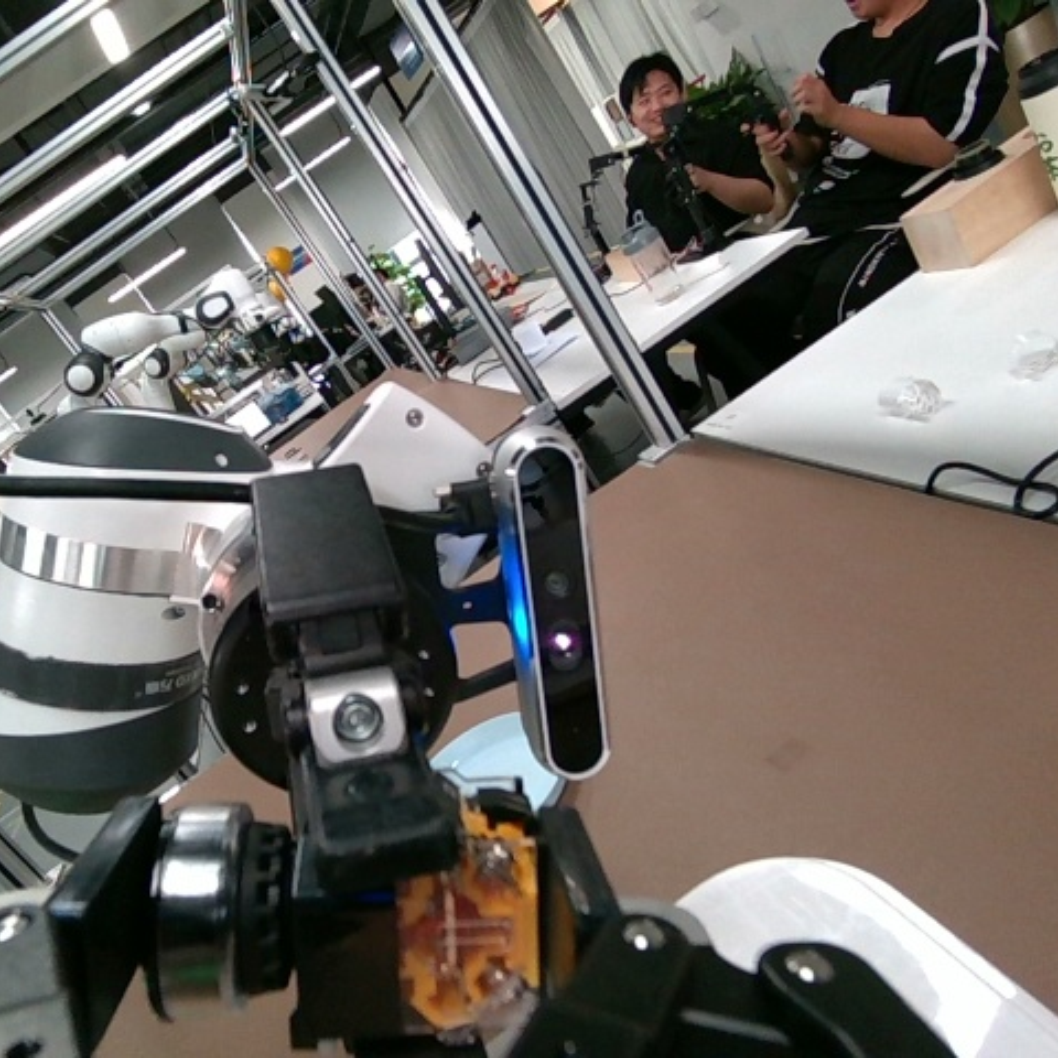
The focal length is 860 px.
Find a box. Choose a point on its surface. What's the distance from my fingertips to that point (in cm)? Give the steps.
Where the fingertips would meet: pixel (357, 843), depth: about 16.4 cm
Box: pixel (959, 225), depth: about 116.4 cm
Forward = object depth - fingertip depth = 116.4 - 16.4 = 100.0 cm
Right of the fingertips: about 76.4 cm
Down from the fingertips: about -48.3 cm
Total distance = sqrt(forward^2 + right^2 + down^2) = sqrt(100.0^2 + 76.4^2 + (-48.3)^2) = 134.8 cm
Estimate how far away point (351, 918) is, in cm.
13.2
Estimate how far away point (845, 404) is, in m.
1.058
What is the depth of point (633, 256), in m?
2.112
